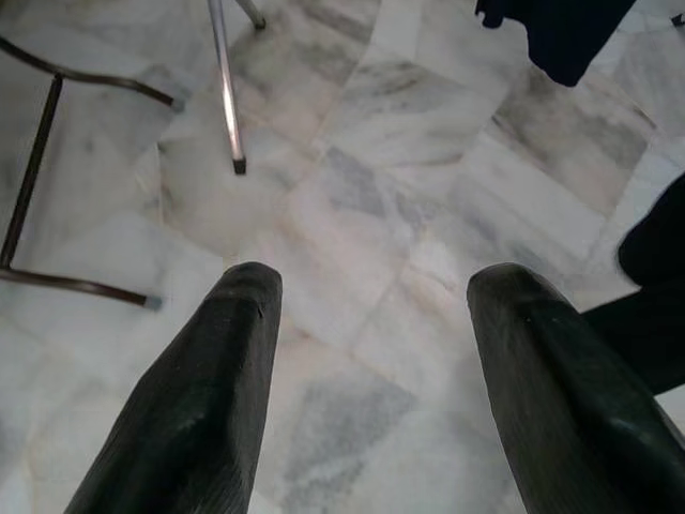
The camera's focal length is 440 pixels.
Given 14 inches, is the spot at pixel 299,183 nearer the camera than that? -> No
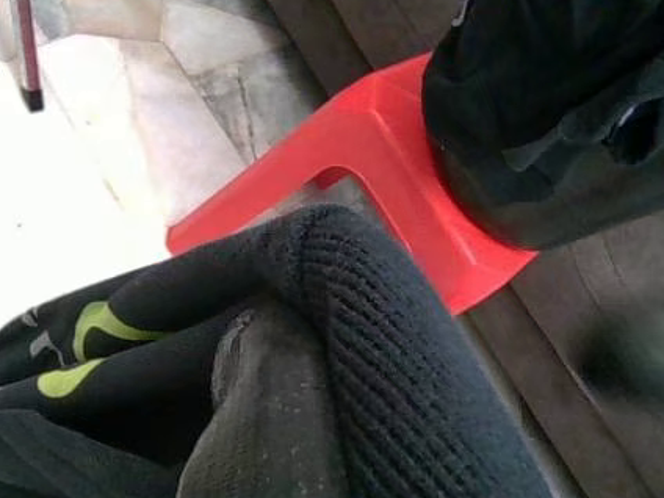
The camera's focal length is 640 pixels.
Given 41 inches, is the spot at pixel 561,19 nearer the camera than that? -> Yes
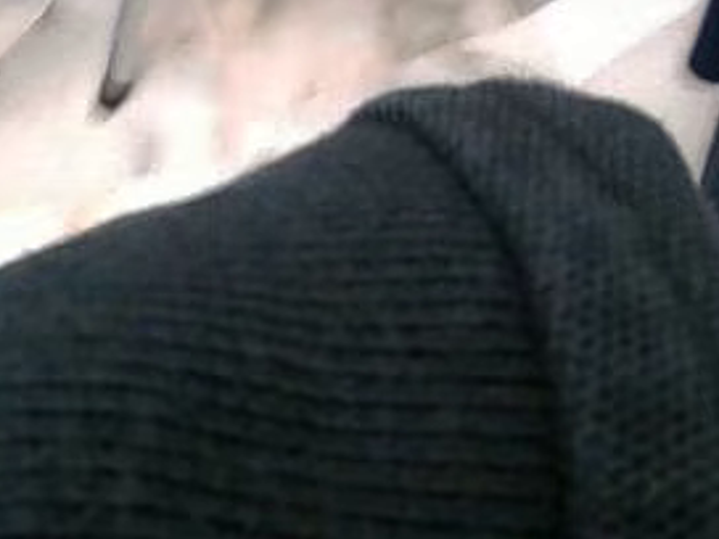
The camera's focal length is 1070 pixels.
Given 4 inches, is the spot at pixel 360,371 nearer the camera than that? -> Yes
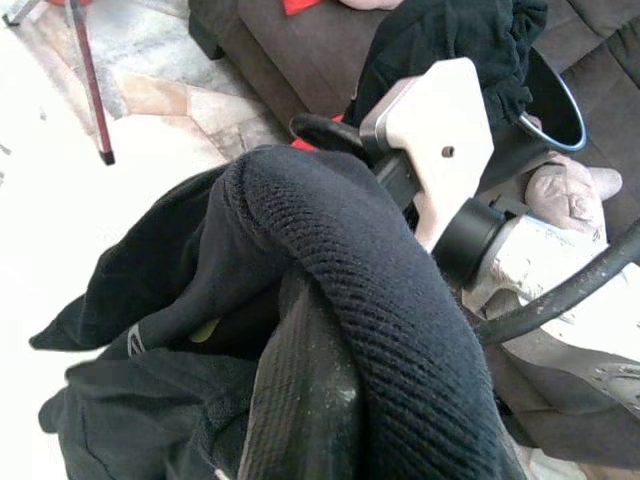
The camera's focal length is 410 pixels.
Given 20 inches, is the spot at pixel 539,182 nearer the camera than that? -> No
